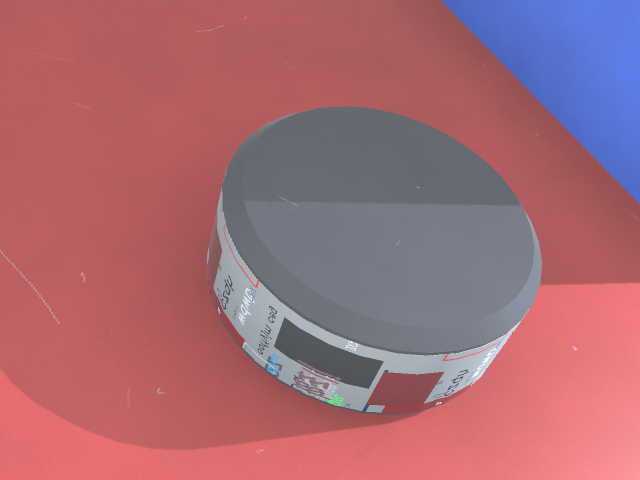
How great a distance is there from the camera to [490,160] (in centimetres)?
28.1

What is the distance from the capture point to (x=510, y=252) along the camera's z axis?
0.20 meters

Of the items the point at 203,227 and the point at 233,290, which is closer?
the point at 233,290

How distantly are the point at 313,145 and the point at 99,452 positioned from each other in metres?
0.09

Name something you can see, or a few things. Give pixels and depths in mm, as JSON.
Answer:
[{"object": "can", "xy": [369, 259], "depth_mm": 182}]

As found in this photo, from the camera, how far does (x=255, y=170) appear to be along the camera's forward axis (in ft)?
0.63

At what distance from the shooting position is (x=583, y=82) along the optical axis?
0.972ft

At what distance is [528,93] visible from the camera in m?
0.32

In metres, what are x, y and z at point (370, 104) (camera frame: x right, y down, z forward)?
(0.019, -0.050, 0.286)

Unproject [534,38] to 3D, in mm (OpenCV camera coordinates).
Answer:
(86, -81, 312)

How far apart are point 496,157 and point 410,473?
0.14 m

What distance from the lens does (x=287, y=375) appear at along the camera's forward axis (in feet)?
0.61

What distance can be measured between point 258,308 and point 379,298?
1.12 inches

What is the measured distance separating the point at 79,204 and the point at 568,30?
0.634 ft

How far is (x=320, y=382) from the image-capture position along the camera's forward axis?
0.18 meters

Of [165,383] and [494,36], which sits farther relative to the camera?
[494,36]

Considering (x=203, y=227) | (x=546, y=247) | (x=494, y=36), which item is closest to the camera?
(x=203, y=227)

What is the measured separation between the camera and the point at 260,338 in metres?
0.19
